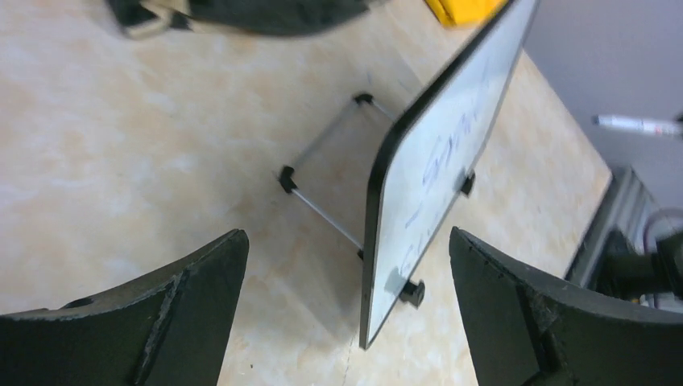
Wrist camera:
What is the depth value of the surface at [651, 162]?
Approximately 0.682 meters.
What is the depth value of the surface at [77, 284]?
Approximately 0.216 meters.
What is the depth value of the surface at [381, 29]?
Approximately 0.461 meters.
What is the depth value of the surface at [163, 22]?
Approximately 0.295 meters.
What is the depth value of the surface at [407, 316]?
Approximately 0.327 meters.
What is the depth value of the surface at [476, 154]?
Approximately 0.403 meters.
